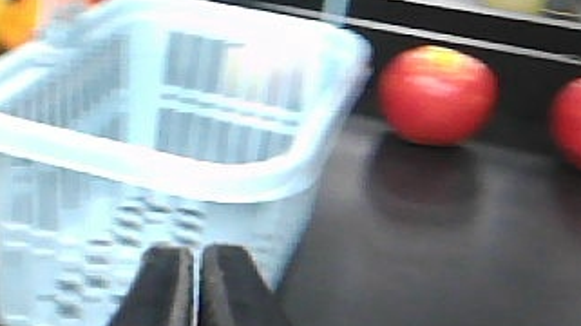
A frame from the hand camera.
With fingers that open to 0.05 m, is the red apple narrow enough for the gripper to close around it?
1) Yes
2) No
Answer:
2) No
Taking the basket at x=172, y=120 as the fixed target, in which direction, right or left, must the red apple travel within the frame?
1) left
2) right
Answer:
1) left
